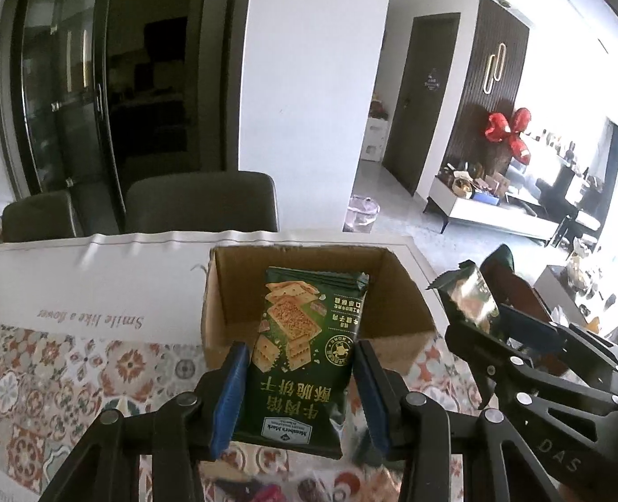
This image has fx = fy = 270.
Query: Can you tell how far the surface at (488, 471) is from the camera, in cm? Round it. Return JSON.
Result: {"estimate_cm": 4}
Query: What is the depth value of the surface at (248, 394), in cm? Round it. Return JSON.
Result: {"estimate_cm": 10}
Query: What distance separates the surface at (488, 471) from the surface at (248, 394), in cm? Round it. Return JSON.
Result: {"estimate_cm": 9}
Query: Distance from camera: which is greater, the surface at (311, 98) or the surface at (307, 458)? Return JSON.
Result: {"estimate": "surface at (311, 98)"}
